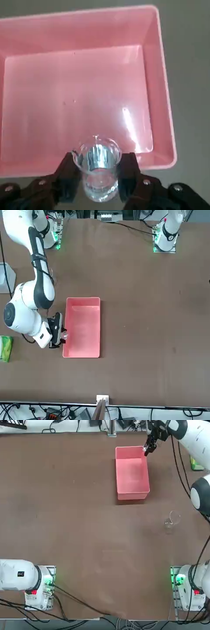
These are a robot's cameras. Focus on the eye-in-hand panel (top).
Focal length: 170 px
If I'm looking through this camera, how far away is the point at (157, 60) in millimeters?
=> 265
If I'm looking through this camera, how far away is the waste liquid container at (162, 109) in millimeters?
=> 253
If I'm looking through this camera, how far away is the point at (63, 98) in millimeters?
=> 349
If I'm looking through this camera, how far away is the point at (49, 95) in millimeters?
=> 353
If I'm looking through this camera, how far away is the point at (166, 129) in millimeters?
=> 240
